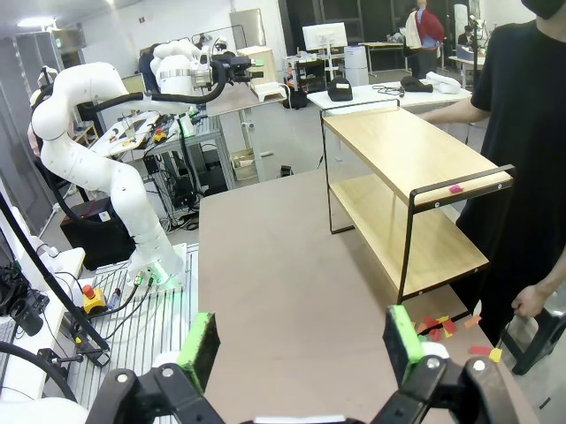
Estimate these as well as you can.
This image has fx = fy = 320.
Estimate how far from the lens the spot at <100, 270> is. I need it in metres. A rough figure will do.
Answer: Around 1.18 m
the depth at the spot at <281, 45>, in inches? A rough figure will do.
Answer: Around 190 in
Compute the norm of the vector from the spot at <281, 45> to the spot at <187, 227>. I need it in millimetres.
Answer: Around 3802 mm
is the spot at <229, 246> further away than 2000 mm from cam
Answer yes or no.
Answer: No
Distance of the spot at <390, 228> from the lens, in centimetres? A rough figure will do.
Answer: Around 62 cm
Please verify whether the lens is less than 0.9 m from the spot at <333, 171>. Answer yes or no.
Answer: No
